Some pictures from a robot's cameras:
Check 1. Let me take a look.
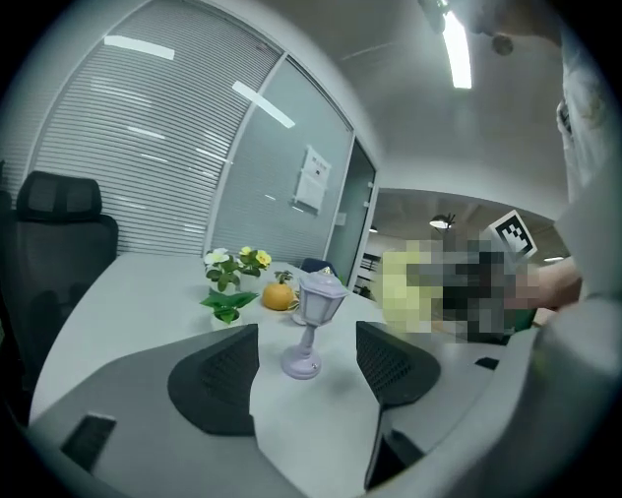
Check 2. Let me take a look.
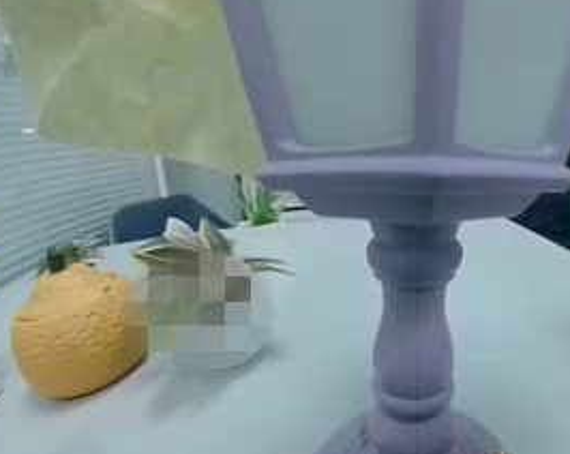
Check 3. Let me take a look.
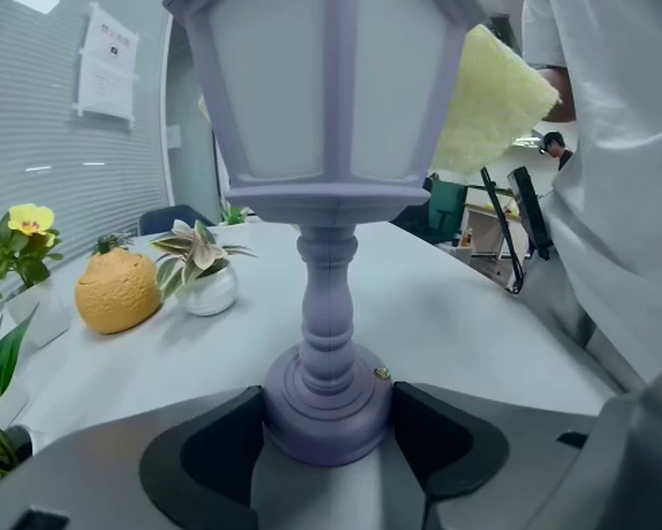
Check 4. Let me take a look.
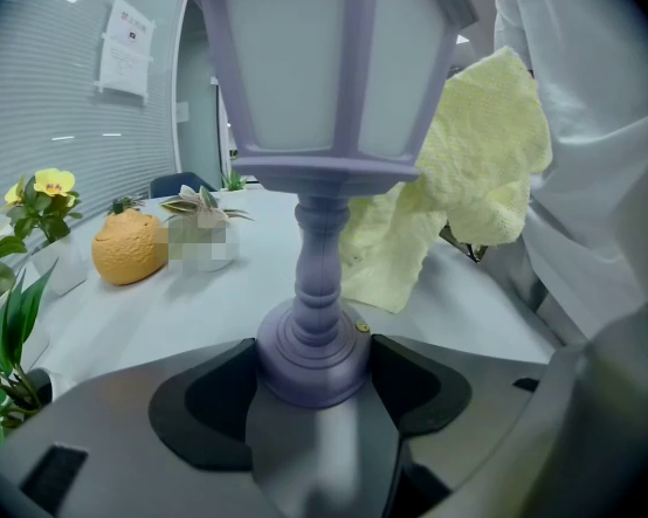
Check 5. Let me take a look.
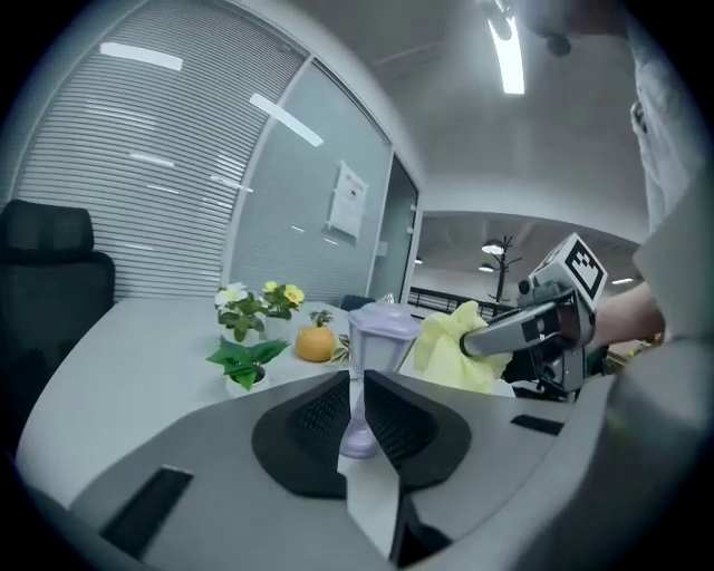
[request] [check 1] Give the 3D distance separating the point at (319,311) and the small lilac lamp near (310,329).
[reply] distance from the point at (319,311) to the small lilac lamp near (310,329) is roughly 0.052 m
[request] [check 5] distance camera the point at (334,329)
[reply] The range from the camera to the point at (334,329) is 0.608 m.
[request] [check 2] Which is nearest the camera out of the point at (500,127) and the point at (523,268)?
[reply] Of the point at (523,268) and the point at (500,127), the one nearer the lens is the point at (500,127).
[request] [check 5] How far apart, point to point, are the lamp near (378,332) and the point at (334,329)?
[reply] The real-world distance between the lamp near (378,332) and the point at (334,329) is approximately 0.488 m.
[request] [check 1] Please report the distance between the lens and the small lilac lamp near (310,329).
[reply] The camera is separated from the small lilac lamp near (310,329) by 0.228 m.
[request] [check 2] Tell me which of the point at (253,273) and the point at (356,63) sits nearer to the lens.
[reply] Of the point at (356,63) and the point at (253,273), the one nearer the lens is the point at (356,63).
